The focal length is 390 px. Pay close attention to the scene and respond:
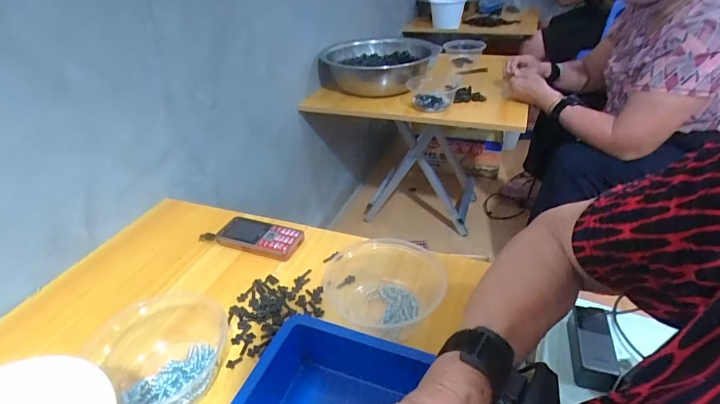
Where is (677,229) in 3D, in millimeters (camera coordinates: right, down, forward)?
(207, 18, 258)

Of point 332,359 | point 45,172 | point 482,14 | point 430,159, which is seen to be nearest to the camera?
point 332,359

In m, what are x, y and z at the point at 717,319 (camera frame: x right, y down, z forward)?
(0.204, 0.067, 0.225)

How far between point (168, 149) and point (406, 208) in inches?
38.71

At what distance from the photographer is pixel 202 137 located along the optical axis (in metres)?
0.838

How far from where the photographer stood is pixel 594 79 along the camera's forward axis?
3.532 ft

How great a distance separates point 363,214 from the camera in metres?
1.559

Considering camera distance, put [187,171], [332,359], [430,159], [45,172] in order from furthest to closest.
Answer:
1. [430,159]
2. [187,171]
3. [45,172]
4. [332,359]

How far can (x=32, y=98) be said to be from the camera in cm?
49.4

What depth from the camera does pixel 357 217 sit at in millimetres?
1547

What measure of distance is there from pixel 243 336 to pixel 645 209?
1.366 ft

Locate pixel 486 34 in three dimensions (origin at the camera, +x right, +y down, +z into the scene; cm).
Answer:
(56.5, -75.1, 176.3)

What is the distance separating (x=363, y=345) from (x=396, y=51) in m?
1.050

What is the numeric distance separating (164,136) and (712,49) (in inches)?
39.55

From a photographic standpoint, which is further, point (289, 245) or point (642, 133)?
point (642, 133)

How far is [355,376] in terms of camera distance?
1.329ft

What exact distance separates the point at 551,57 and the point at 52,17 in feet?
6.147

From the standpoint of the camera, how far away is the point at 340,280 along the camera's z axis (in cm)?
53.0

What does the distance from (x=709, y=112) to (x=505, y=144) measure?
896 millimetres

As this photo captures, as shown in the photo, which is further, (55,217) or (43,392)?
(55,217)

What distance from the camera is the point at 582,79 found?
44.68 inches

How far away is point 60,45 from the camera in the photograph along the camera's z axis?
520 mm
